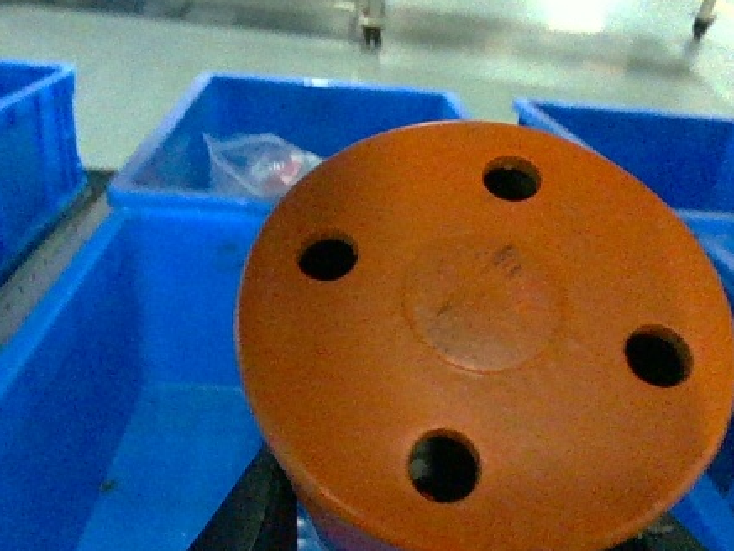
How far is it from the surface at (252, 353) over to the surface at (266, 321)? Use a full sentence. The direct distance between the surface at (252, 353) and the surface at (266, 321) works out to 0.3cm.
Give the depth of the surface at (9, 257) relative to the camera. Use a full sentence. In camera coordinates, the surface at (9, 257) has a depth of 71.3cm.
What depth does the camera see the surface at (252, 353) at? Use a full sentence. The surface at (252, 353) has a depth from the camera of 6.4cm.
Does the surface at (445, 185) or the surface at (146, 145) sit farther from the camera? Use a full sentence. In terms of distance to the camera, between the surface at (445, 185) and the surface at (146, 145) the larger belongs to the surface at (146, 145).
